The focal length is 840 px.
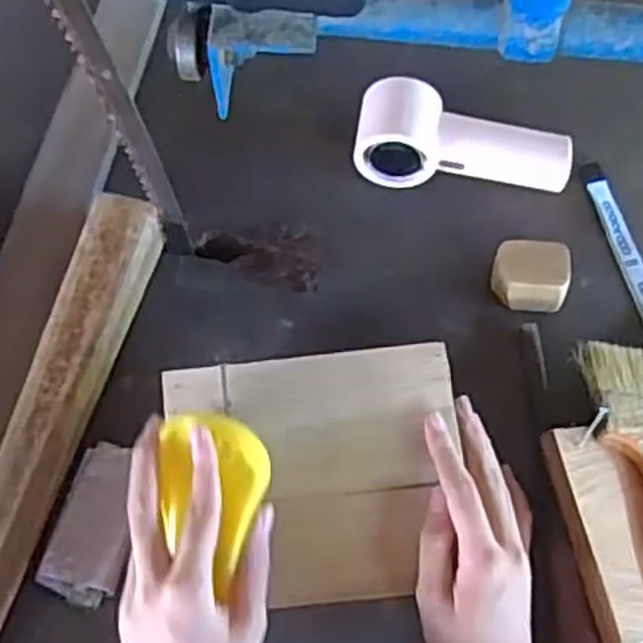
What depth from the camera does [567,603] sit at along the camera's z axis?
0.497 metres

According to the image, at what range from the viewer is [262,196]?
0.642 m

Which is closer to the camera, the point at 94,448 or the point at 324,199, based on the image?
the point at 94,448

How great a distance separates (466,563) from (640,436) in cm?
15.5

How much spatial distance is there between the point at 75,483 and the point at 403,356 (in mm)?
225

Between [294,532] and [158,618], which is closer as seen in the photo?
[158,618]

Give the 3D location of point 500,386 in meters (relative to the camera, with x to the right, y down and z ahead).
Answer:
(0.124, 0.045, 0.578)

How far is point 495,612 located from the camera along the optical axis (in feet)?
1.487

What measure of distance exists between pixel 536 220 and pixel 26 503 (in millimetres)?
409

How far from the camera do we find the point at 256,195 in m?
0.640

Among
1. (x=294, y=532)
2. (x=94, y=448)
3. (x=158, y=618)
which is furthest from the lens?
(x=94, y=448)

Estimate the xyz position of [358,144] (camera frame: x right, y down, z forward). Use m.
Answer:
(0.028, -0.134, 0.641)

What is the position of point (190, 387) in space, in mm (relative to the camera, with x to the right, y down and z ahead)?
(-78, 40, 506)

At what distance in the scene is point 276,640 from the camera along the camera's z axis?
1.671 feet

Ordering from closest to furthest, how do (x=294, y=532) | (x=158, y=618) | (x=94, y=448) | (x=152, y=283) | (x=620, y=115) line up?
(x=158, y=618) < (x=294, y=532) < (x=94, y=448) < (x=152, y=283) < (x=620, y=115)

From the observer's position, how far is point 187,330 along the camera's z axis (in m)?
0.597

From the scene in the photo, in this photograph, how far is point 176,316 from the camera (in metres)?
0.601

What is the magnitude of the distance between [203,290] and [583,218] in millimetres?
294

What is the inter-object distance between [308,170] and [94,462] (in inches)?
10.47

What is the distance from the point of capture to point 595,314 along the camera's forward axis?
60.3cm

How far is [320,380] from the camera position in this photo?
507 millimetres

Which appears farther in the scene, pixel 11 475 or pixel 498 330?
pixel 498 330

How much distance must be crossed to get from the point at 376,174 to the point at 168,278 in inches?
6.88
